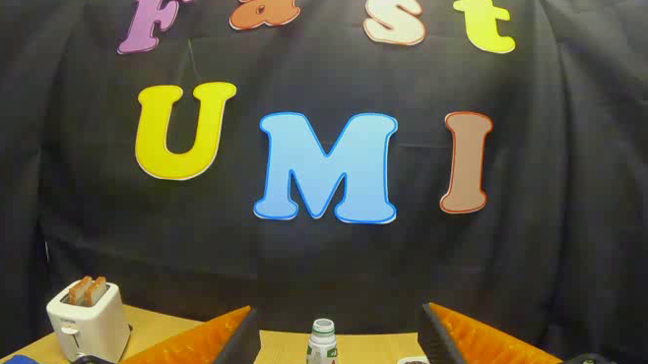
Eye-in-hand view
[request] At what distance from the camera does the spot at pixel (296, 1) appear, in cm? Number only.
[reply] 79.4
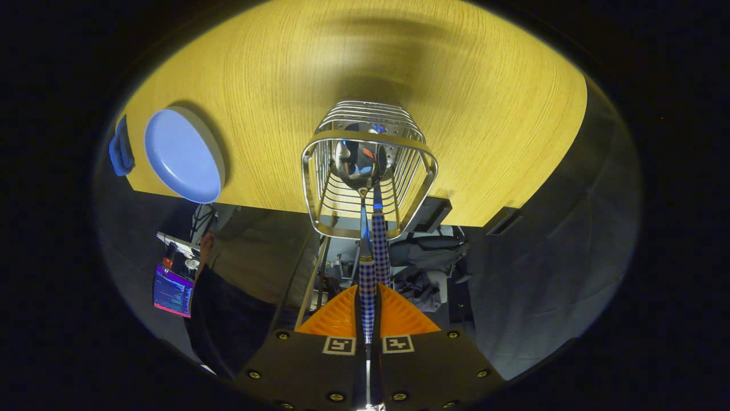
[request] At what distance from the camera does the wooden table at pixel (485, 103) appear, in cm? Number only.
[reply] 13.9
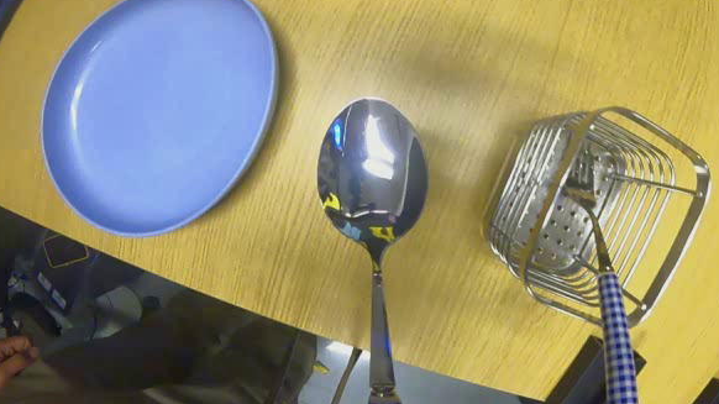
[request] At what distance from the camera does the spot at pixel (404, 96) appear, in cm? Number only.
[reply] 25.5
